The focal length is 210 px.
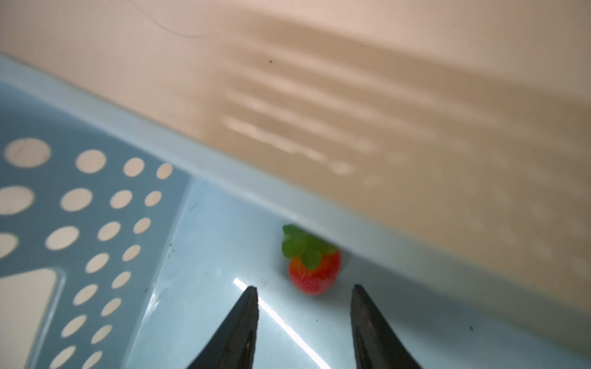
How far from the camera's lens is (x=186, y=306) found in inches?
4.90

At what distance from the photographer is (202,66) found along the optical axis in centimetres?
13.6

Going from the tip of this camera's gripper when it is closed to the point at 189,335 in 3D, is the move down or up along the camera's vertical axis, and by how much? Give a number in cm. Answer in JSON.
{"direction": "down", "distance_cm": 3.5}

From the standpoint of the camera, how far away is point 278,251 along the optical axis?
11.7cm

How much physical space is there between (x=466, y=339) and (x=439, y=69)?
128mm

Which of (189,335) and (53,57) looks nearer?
(189,335)

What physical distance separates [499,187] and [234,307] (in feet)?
0.439

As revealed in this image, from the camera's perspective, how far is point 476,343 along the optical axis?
98mm

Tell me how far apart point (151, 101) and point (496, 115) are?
20.5cm

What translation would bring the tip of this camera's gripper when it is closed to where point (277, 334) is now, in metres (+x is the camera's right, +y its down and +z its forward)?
(-0.012, 0.028, 0.019)

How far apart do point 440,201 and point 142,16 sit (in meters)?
0.222

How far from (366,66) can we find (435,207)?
0.082 m

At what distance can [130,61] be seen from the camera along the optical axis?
0.477 ft

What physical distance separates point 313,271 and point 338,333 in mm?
37

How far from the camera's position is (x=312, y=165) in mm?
119

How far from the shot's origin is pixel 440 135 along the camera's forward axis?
110 millimetres

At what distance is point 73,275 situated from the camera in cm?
8.6

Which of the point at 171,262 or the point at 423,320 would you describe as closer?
the point at 423,320

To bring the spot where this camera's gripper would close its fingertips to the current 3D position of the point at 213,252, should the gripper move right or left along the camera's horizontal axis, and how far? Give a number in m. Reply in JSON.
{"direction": "left", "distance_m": 0.051}

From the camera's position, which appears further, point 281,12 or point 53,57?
point 53,57

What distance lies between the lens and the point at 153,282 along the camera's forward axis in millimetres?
128

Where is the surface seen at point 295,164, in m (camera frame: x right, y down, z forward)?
(-0.001, -0.010, 0.120)

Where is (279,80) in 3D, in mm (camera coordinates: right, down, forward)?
(-11, -58, 127)

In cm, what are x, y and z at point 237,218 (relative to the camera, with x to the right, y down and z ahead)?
(-3.5, 2.0, 12.2)

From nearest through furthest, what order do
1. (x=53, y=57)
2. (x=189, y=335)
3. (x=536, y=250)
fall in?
(x=536, y=250), (x=189, y=335), (x=53, y=57)

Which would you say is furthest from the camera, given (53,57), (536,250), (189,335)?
(53,57)

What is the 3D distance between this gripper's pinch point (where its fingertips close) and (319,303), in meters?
0.022
